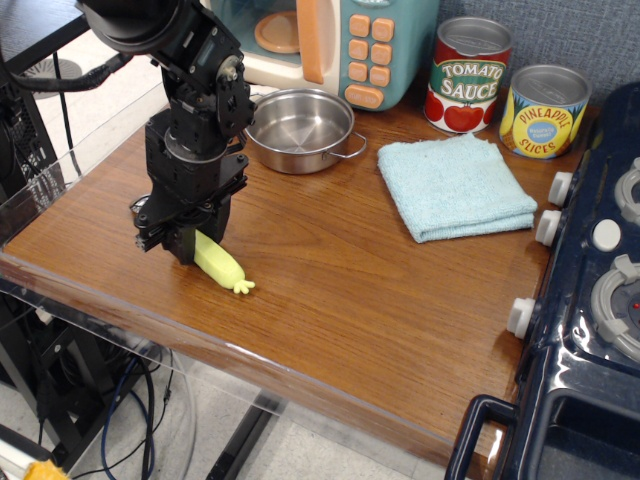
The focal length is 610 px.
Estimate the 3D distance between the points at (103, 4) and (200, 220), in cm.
24.5
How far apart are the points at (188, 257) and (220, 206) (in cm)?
4.6
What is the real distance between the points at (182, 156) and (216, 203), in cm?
7.1
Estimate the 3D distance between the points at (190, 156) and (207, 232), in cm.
10.5
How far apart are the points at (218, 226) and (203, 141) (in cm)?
9.9
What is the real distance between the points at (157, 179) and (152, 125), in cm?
4.4
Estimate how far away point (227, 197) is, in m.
0.448
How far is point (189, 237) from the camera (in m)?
0.435
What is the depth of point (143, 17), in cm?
25.1
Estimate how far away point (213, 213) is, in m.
0.456
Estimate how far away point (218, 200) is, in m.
0.449
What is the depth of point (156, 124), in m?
0.399
